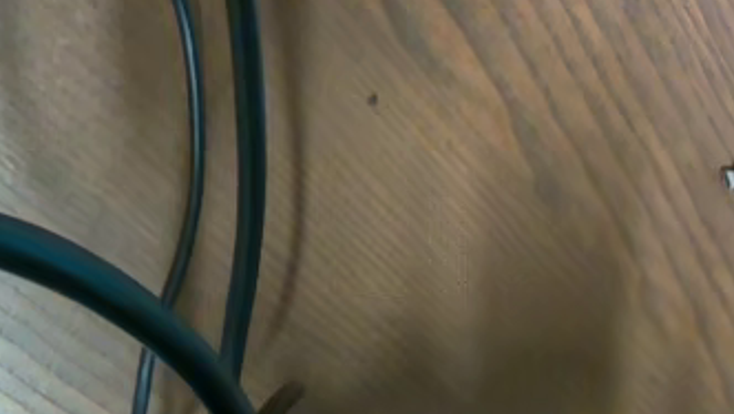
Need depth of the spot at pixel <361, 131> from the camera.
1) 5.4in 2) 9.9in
2)

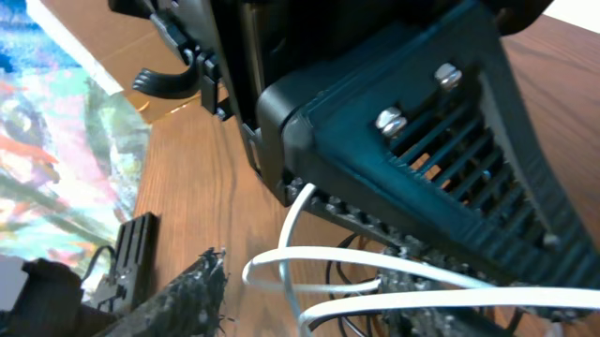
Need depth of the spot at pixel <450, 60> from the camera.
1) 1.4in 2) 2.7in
2)

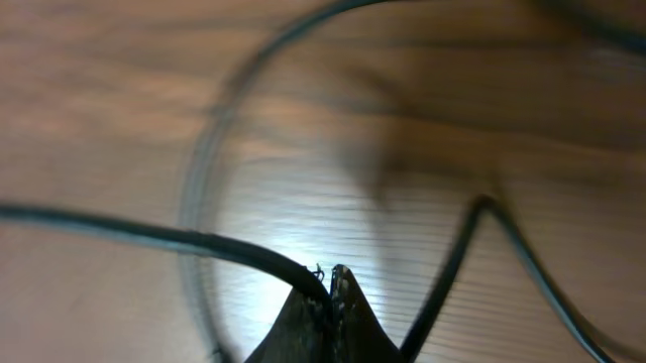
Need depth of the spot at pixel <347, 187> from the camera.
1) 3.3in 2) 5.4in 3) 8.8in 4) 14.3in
2)

